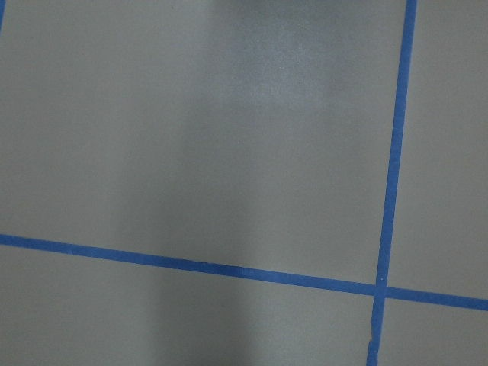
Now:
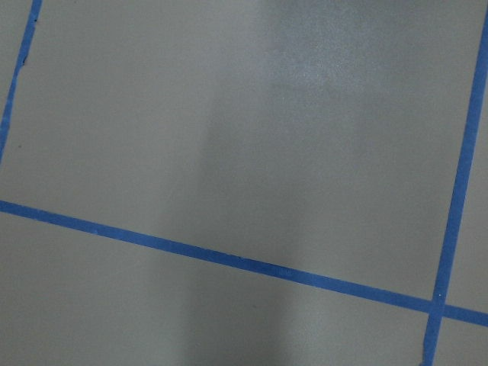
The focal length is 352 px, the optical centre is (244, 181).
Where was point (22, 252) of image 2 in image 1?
[1, 277]
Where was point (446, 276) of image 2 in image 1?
[386, 262]
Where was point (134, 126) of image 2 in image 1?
[99, 151]
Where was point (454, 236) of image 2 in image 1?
[390, 227]
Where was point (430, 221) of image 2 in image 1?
[369, 216]
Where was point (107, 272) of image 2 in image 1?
[85, 288]
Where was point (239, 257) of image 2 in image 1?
[206, 262]
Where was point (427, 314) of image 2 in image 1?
[372, 297]
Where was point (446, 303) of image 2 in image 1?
[388, 285]
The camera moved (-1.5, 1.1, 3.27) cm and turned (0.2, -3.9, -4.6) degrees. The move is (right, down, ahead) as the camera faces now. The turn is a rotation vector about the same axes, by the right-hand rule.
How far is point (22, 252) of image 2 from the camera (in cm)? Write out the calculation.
In image 1: (1, 277)
Lens distortion: small
With the camera's turn undone = (1, 277) rotated by (-0.2, 3.9, 4.6) degrees = (28, 256)
Parallax in x = 28 - 22 = 6 px, too small to triangulate
Depth by eye: about 31.5 cm
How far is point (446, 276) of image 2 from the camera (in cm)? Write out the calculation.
In image 1: (386, 262)
Lens distortion: small
With the camera's turn undone = (386, 262) rotated by (-0.2, 3.9, 4.6) degrees = (407, 278)
Parallax in x = 407 - 446 = -39 px
Pixels from centre = 407 - 244 = 163 px
Depth = (focal length * move right - pixels from centre * move ahead) / parallax = (352 * (-1.5) - 163 * 3.27) / (-39) = (-528 - 533.01) / (-39) = -1061.01 / (-39) = 27.2 cm
